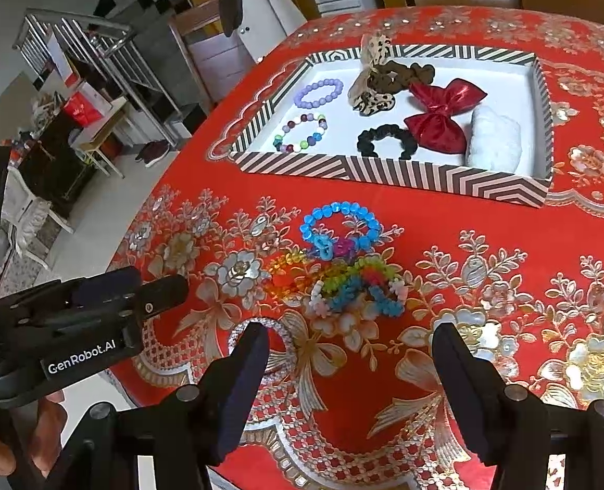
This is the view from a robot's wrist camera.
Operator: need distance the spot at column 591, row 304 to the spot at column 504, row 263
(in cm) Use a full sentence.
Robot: The Euclidean distance from the spot at column 591, row 304 to the spot at column 504, row 263 measures 7.8 centimetres.
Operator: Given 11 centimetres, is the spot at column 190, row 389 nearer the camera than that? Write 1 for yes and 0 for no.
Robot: 1
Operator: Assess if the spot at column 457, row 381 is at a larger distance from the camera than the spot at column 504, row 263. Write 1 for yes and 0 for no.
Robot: 0
